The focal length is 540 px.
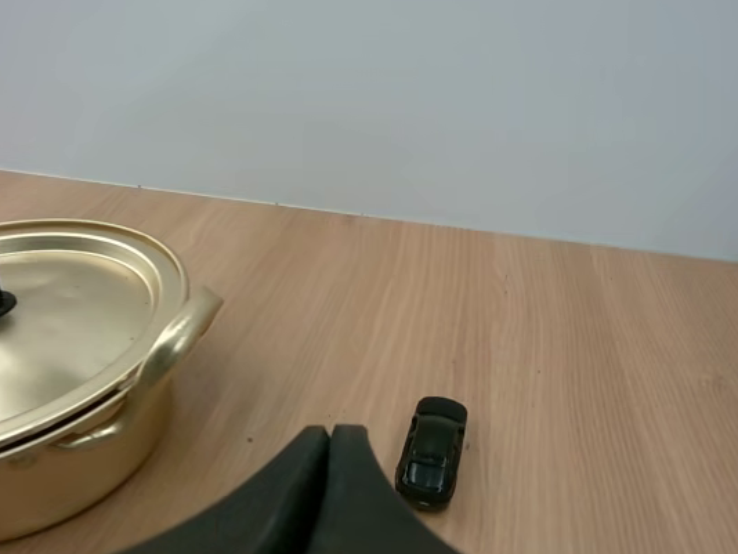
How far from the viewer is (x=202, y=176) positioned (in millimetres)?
509

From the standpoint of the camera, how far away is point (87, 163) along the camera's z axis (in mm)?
527

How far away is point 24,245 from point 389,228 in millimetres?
273

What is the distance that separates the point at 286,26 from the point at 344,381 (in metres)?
0.28

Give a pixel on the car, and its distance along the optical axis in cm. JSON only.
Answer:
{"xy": [433, 470], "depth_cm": 23.5}

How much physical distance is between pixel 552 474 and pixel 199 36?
1.347 feet

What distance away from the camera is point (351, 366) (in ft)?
1.06

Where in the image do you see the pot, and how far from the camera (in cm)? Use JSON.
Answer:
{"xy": [53, 423], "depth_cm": 18.7}

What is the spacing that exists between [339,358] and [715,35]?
0.34 m

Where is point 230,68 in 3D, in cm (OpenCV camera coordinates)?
(-11.3, -17.0, 44.9)

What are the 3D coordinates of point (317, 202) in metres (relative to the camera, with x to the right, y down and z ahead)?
(-0.047, -0.068, 0.499)

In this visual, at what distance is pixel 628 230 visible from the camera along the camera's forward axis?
45.0 centimetres

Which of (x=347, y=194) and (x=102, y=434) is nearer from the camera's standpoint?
(x=102, y=434)

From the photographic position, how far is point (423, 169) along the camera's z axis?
460mm

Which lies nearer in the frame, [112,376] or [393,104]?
[112,376]

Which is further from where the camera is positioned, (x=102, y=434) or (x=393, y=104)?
(x=393, y=104)

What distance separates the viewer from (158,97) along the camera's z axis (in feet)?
1.56

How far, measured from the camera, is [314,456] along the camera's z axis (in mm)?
98

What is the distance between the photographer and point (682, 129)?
40.0 centimetres
